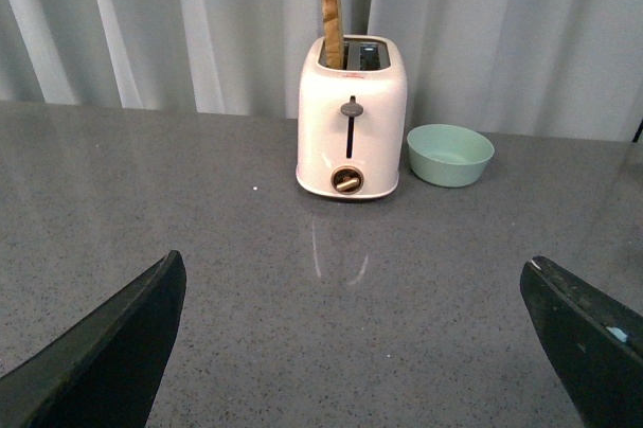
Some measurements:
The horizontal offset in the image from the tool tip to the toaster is 4 cm right.
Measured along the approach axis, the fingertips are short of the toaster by 35 cm.
